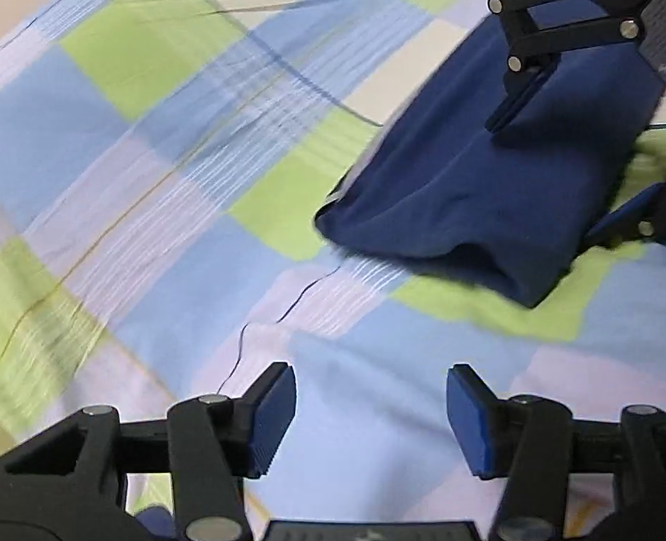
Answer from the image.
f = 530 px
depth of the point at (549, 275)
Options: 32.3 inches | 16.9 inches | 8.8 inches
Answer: 8.8 inches
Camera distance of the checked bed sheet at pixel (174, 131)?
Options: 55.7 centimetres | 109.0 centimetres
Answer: 55.7 centimetres
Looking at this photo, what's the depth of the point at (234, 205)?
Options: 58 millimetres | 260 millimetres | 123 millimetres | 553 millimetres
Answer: 553 millimetres
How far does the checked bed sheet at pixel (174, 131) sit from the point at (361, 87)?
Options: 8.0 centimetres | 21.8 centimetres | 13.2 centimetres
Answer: 21.8 centimetres
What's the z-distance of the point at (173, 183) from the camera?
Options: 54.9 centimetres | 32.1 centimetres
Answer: 54.9 centimetres
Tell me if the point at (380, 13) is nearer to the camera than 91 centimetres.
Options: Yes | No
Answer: Yes
